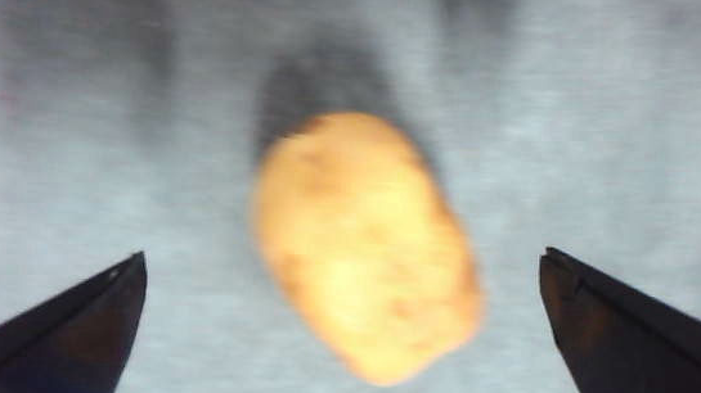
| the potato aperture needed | 5 cm |
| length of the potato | 8 cm |
